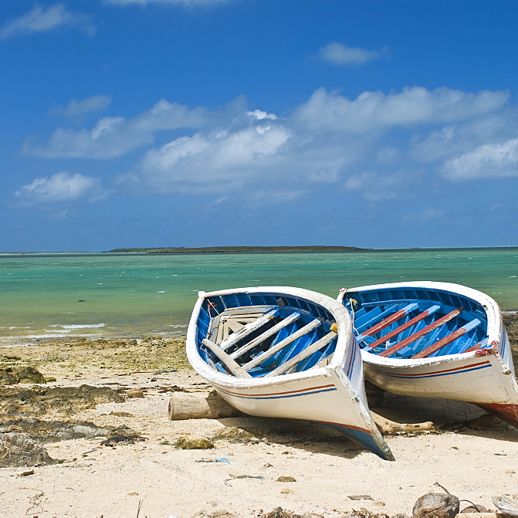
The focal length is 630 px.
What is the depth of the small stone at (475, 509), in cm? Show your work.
Opposite edges: (460, 511), (490, 510)
Actual size ≈ 20.9 cm
Apparent size = √((490 − 460)² + (511 − 510)²) = 30 px
Depth = focal length × actual size / apparent size = 630 × 20.9 / 30 = 438.9 cm
